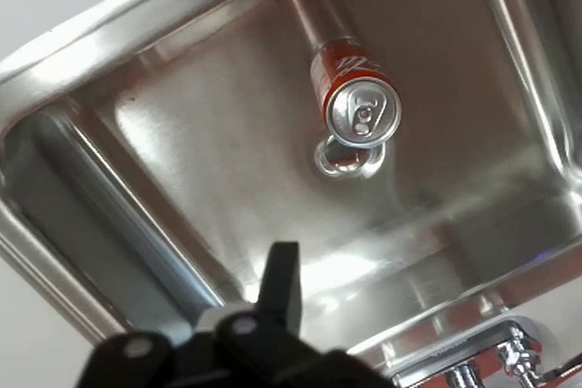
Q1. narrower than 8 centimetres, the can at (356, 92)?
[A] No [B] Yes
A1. B

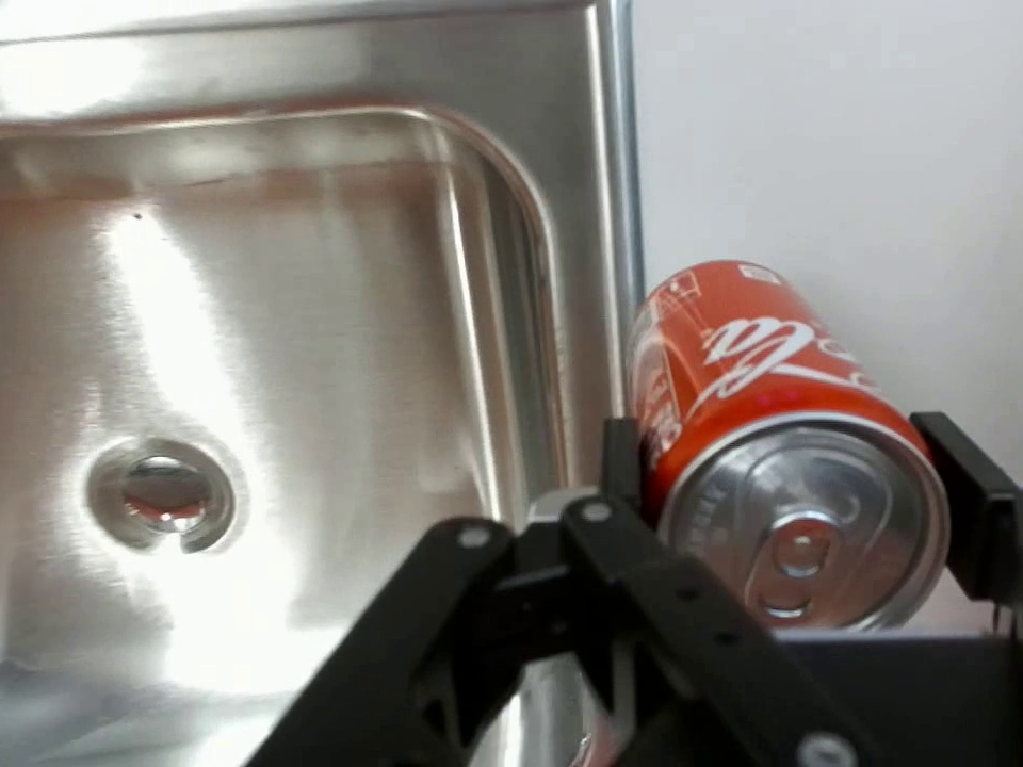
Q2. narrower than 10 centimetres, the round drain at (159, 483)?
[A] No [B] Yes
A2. B

